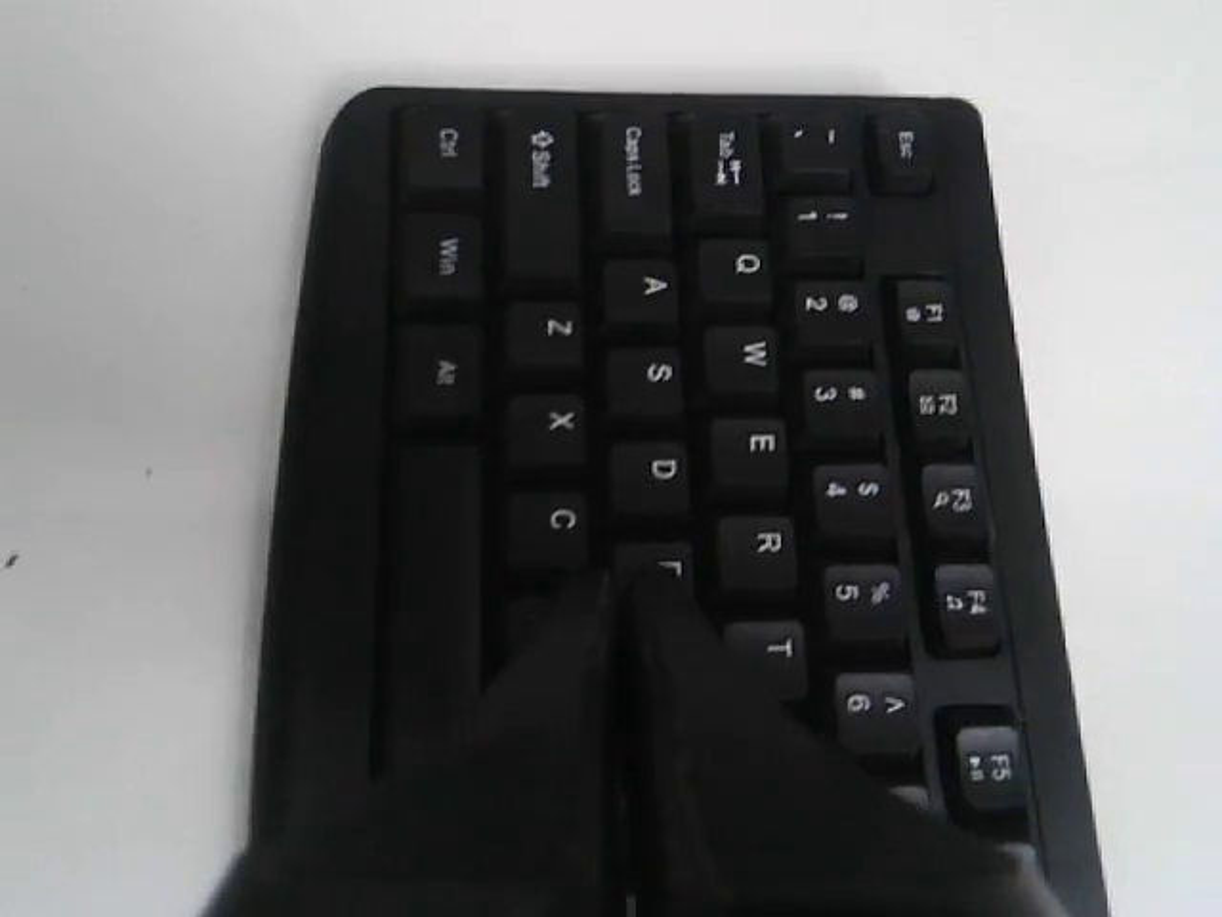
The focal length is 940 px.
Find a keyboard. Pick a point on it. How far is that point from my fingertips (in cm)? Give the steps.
Where the fingertips would meet: pixel (622, 684), depth ≈ 12.0 cm
Keyboard: pixel (690, 335), depth ≈ 18.6 cm
Forward = object depth - fingertip depth = 18.6 - 12.0 = 6.6 cm
Right of the fingertips ≈ 1.4 cm
Down from the fingertips ≈ -5.0 cm
Distance = √(forward² + right² + down²) = √(6.6² + 1.4² + (-5.0)²) = 8.4 cm
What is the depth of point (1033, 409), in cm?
20.8
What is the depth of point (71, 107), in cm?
20.5
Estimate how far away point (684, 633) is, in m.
0.096
